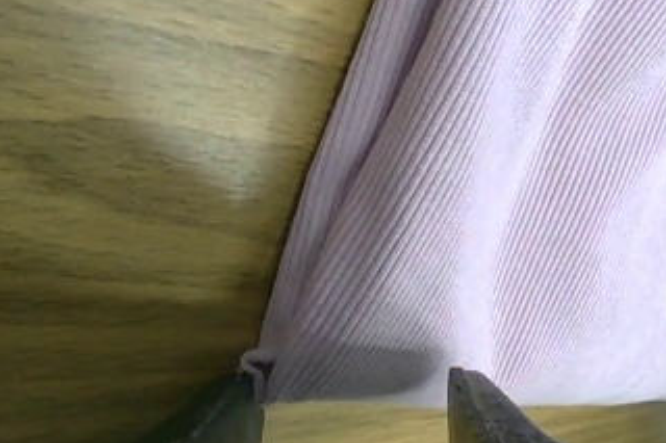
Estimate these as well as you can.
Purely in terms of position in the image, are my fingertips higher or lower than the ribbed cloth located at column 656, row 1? Lower
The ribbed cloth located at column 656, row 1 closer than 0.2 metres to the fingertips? Yes
